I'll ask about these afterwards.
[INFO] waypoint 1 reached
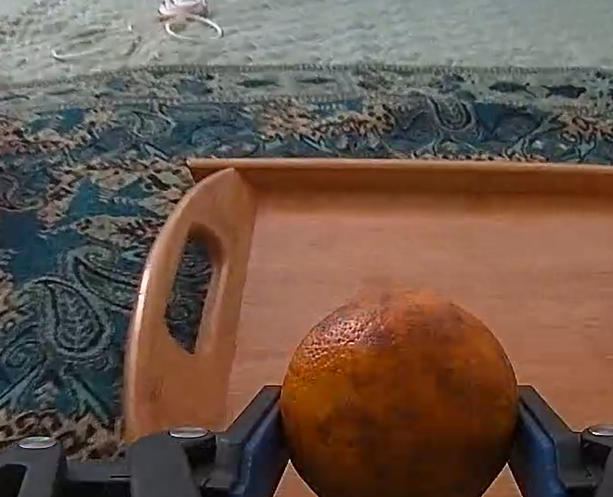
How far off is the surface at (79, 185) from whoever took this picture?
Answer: 43.1 centimetres
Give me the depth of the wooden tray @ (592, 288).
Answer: 32.6 centimetres
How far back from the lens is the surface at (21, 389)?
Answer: 27.6 centimetres
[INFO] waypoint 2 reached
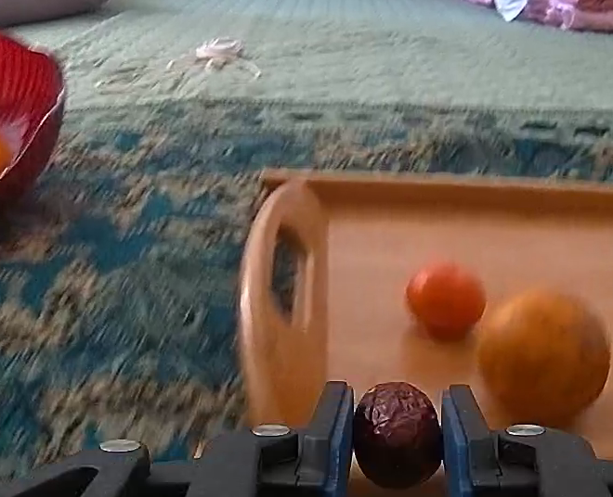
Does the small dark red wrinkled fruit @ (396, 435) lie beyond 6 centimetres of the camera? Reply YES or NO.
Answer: YES
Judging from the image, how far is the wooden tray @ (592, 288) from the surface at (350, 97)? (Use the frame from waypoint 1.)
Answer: 29.2 centimetres
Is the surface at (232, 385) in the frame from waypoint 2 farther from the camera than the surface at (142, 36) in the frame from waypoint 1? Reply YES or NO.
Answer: NO
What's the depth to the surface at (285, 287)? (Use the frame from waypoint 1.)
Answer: 33.4 centimetres
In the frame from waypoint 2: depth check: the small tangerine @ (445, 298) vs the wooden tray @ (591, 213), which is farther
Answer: The wooden tray
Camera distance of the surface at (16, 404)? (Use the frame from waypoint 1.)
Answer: 27.0 centimetres
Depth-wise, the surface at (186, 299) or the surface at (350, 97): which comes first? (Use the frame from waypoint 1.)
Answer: The surface at (186, 299)
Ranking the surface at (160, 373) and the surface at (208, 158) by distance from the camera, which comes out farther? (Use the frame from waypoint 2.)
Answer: The surface at (208, 158)
